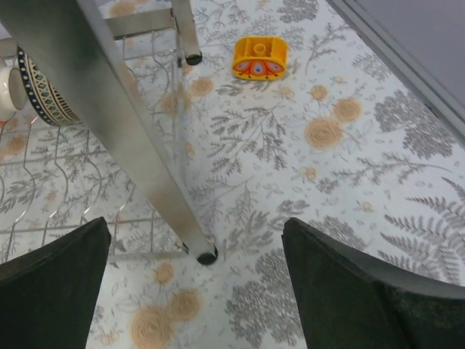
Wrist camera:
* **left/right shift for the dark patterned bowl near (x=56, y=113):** Left by 14.1 cm.
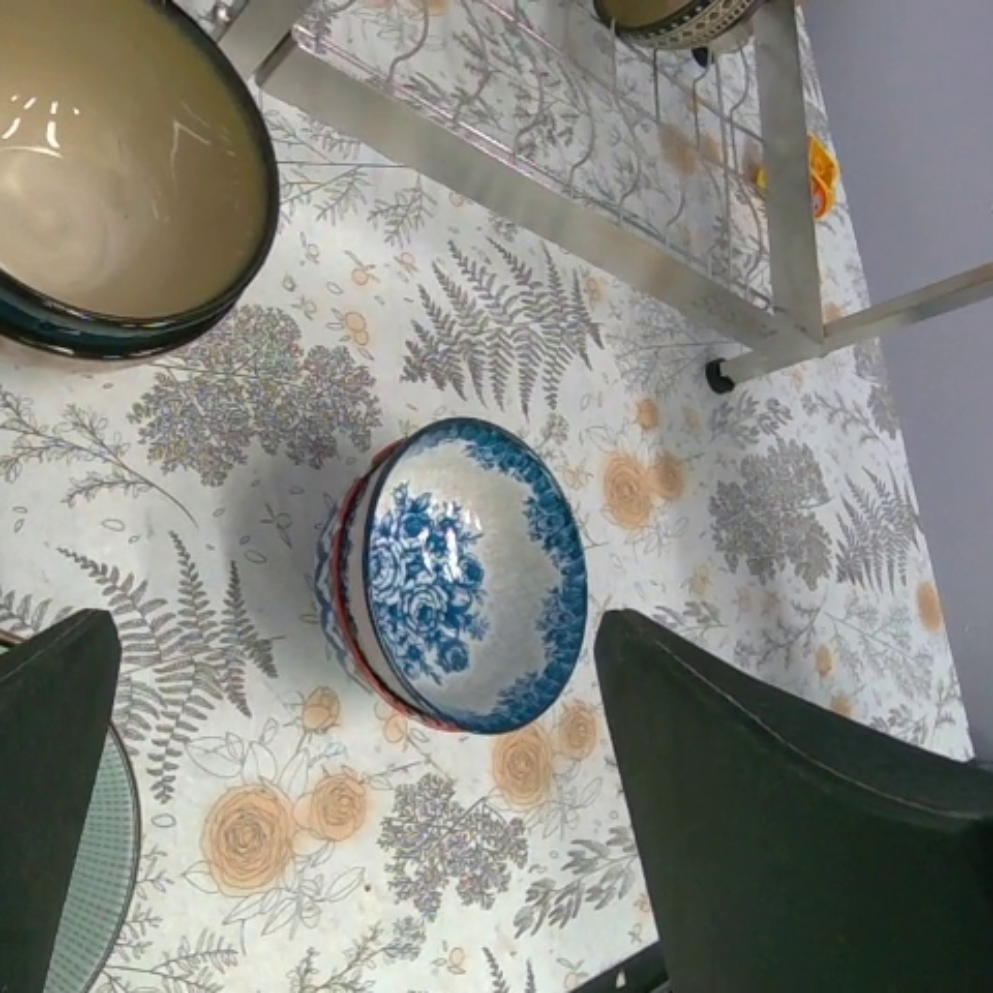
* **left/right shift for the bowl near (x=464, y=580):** Right by 4.1 cm.
